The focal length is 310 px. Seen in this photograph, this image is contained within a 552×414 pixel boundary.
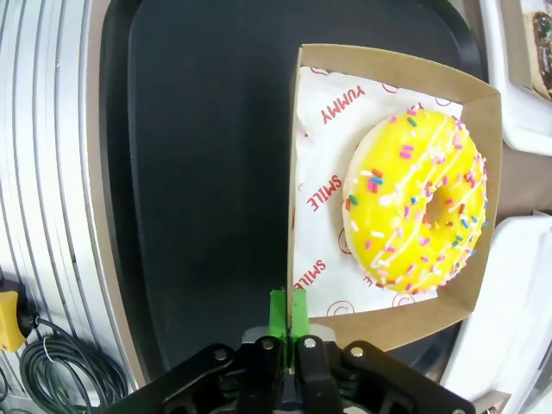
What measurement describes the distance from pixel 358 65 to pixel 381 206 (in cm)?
6.5

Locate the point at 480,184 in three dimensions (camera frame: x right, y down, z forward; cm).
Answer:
(10.6, -1.5, 13.7)

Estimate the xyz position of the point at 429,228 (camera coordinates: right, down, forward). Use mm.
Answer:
(74, 8, 138)

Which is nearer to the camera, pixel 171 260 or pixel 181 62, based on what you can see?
pixel 181 62

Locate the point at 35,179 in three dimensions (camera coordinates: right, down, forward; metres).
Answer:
(-0.262, -0.037, 0.266)

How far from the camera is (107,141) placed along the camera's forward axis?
15.1 cm

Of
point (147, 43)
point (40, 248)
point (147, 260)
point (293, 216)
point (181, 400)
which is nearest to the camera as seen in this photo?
point (181, 400)

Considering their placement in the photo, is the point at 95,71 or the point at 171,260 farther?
the point at 171,260

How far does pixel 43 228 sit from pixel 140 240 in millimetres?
205

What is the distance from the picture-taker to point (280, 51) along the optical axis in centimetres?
17.2

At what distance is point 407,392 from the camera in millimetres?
78

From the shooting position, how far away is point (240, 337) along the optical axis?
210mm

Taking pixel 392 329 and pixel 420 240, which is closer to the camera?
pixel 420 240

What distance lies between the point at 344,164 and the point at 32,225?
338 mm

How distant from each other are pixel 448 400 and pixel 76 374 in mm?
417

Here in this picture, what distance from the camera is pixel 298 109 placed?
135 millimetres

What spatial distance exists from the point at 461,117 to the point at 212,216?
16.4cm

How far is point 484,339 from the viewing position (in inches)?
11.00

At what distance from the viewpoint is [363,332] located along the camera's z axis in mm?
164

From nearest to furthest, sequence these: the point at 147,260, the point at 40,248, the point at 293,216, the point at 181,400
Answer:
the point at 181,400 < the point at 293,216 < the point at 147,260 < the point at 40,248

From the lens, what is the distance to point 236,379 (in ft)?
0.309

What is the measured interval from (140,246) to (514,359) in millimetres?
502

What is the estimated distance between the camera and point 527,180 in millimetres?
249
